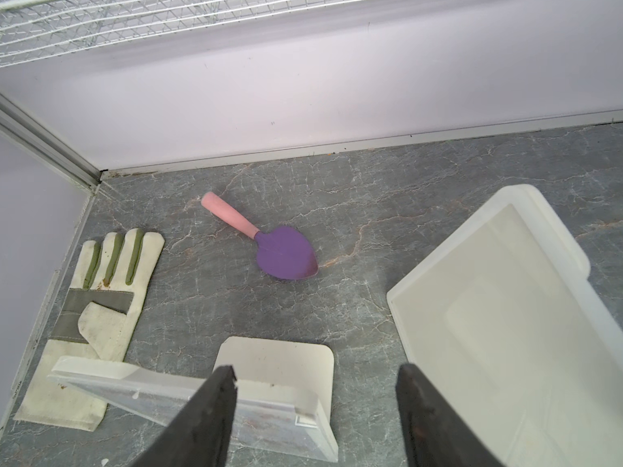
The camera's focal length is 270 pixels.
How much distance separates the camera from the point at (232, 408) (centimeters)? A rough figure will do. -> Looks like 9 cm.
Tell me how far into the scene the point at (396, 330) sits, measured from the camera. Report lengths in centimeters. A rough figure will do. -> Its depth is about 34 cm.
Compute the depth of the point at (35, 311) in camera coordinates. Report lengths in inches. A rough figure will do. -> It's 18 in away.
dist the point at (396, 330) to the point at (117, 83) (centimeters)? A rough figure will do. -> It comes to 52 cm.
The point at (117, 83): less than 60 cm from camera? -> Yep.
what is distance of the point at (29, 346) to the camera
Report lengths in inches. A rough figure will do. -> It's about 16 in away.
